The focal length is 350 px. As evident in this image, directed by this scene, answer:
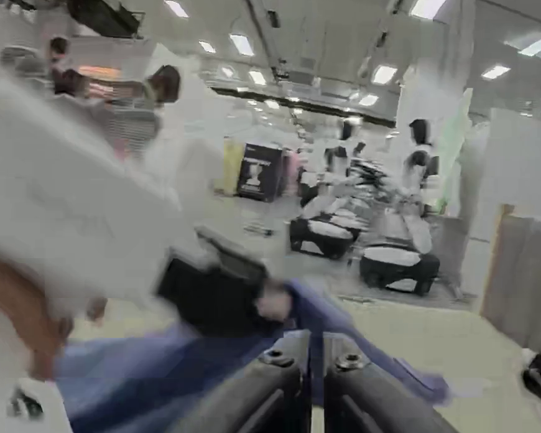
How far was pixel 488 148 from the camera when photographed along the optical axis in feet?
8.69

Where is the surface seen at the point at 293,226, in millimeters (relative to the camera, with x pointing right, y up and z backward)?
(256, -115, -3931)

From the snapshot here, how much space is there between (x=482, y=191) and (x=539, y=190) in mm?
581

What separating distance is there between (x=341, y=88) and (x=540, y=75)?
442.7 centimetres

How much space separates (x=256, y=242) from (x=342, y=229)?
974mm

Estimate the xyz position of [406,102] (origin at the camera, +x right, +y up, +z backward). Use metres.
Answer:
(2.286, 1.929, -5.484)

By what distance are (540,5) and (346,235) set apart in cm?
572.3

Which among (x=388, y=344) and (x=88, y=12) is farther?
(x=88, y=12)

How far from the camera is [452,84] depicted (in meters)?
5.33

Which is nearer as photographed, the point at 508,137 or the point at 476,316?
the point at 476,316

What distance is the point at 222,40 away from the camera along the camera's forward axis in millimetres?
7367

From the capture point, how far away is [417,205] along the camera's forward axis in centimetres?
292.9

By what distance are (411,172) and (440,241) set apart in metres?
1.12

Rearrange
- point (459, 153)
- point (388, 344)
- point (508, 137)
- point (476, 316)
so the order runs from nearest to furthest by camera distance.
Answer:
point (388, 344), point (476, 316), point (508, 137), point (459, 153)

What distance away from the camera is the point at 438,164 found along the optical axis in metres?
2.81

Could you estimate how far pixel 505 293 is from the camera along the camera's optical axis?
0.86 metres

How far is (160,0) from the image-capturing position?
21.065ft

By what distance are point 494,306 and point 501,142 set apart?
237.9cm

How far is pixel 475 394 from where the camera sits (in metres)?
0.53

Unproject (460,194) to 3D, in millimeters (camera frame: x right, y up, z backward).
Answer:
(1942, 199, -3279)

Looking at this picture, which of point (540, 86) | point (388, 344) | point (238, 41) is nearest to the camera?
point (388, 344)

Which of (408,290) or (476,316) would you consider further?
(408,290)

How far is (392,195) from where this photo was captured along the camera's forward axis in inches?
119.41
